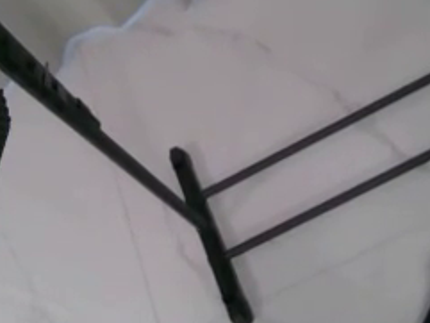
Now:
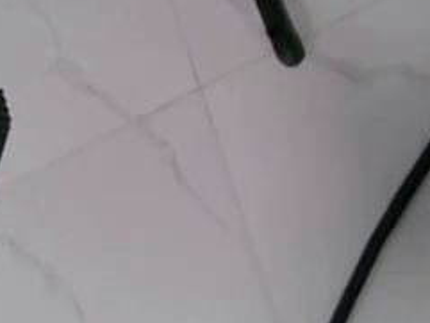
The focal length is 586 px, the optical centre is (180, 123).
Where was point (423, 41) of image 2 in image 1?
[351, 314]
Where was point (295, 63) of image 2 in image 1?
out of view
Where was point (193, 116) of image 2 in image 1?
out of view
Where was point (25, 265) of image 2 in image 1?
out of view
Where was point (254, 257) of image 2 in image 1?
out of view
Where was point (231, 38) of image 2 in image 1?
[192, 301]
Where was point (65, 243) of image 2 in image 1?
out of view
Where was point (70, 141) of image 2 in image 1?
out of view
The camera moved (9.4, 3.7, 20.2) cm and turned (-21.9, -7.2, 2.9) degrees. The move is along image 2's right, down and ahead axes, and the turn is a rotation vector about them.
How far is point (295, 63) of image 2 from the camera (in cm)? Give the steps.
Same point in image 1: out of view, so can't triangulate
Depth by eye: about 91.8 cm
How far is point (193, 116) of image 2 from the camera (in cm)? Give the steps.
Same point in image 1: out of view, so can't triangulate
Depth by eye: about 100.6 cm
